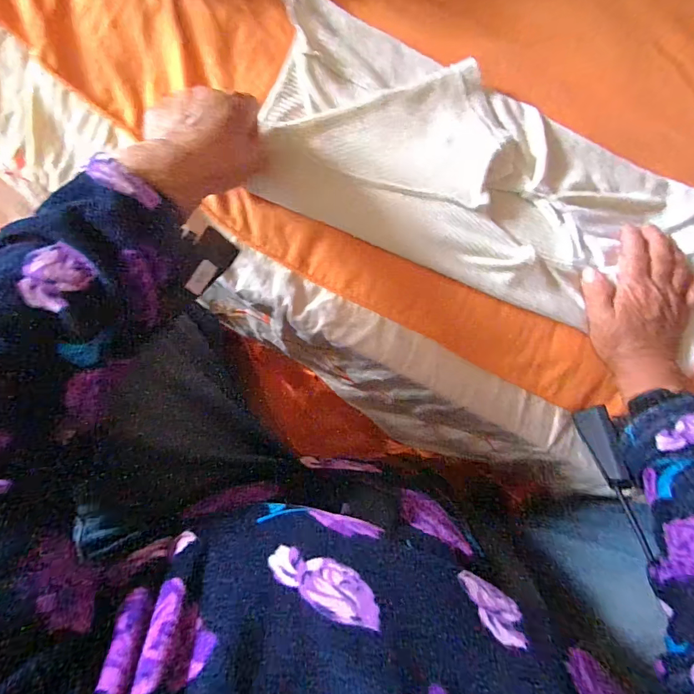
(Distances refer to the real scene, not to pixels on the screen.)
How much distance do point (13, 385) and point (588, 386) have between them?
17.97 inches

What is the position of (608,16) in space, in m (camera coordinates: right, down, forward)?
(0.294, -0.373, 0.435)

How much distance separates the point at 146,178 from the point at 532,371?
36.7 cm

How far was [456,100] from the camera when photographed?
372 millimetres

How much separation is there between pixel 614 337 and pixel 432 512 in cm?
24.3

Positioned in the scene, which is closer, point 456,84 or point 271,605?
point 271,605

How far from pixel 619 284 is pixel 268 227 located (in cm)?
33.9

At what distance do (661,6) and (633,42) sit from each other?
4.2 centimetres

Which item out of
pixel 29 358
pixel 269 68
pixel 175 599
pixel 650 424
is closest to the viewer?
pixel 175 599

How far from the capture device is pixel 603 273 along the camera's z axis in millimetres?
401

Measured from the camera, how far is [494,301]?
15.31 inches

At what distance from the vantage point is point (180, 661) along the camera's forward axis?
0.158m

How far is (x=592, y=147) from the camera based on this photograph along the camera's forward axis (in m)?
0.397

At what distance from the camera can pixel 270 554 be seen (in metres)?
0.204

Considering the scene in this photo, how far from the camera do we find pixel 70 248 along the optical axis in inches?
8.49

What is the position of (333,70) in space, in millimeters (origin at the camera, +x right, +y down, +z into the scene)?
(-13, -260, 361)

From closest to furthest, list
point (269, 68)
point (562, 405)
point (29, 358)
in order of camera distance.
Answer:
point (29, 358)
point (269, 68)
point (562, 405)

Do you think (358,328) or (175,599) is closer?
(175,599)

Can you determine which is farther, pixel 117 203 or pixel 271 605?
pixel 117 203

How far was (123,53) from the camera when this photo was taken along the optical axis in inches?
13.58

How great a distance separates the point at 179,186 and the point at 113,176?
0.039 m

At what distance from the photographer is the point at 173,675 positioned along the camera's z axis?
15.2 centimetres

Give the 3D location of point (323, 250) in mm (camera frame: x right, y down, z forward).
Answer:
(-22, -92, 370)
